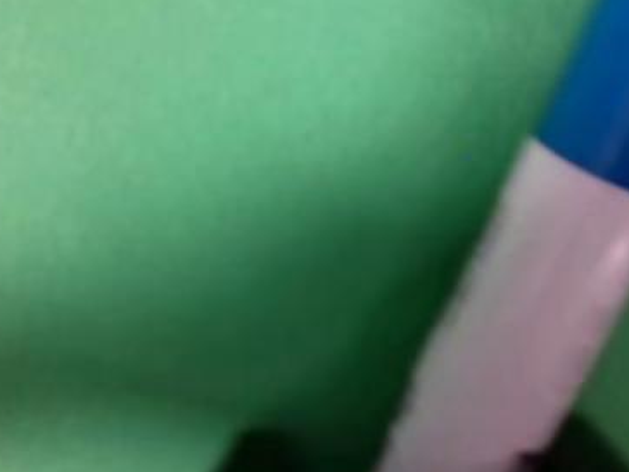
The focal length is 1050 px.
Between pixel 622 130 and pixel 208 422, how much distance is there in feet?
0.20

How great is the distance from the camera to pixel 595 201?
3.73 inches

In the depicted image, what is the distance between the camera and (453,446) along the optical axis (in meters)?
0.10

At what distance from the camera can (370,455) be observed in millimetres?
126

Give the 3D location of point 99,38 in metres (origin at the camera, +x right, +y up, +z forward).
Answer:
(-0.022, 0.020, 0.111)

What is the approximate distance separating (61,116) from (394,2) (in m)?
0.04

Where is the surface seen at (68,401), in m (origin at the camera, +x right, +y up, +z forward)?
(-0.029, -0.019, 0.125)

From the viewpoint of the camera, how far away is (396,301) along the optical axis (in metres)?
0.12

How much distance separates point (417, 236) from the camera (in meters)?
0.12

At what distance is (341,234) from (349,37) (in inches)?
0.86

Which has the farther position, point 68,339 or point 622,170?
point 68,339

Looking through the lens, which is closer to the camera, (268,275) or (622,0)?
(622,0)

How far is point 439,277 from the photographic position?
4.66 inches

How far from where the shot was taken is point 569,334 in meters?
0.10

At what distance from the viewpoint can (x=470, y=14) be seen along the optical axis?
0.356ft

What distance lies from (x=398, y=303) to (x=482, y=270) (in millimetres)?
20

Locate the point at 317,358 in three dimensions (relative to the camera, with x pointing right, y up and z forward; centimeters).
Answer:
(0.0, -1.4, 12.2)

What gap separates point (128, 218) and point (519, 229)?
0.144ft

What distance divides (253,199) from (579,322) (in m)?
0.04

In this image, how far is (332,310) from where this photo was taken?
0.12 m

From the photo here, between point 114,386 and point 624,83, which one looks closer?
point 624,83
